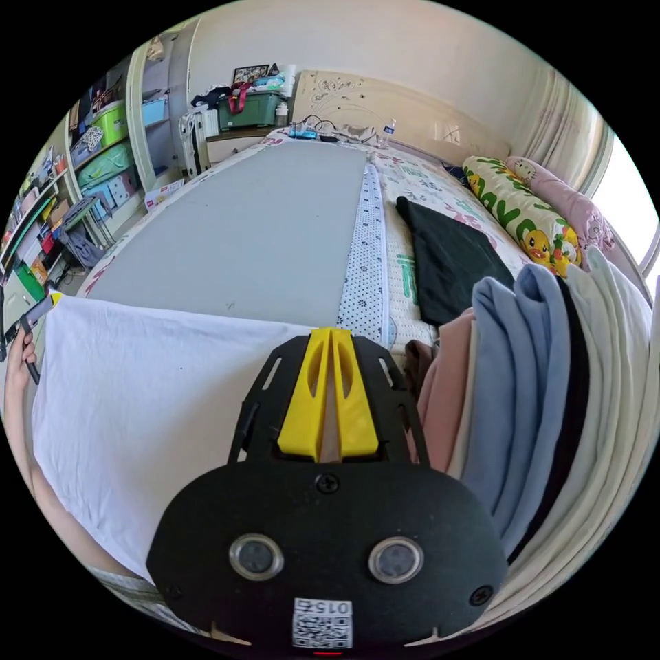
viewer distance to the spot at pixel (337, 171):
71cm
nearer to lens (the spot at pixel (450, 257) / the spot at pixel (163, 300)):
The spot at pixel (163, 300)
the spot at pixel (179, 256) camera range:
34cm
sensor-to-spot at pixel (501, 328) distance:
16cm
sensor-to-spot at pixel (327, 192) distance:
56cm
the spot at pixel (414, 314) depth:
38cm
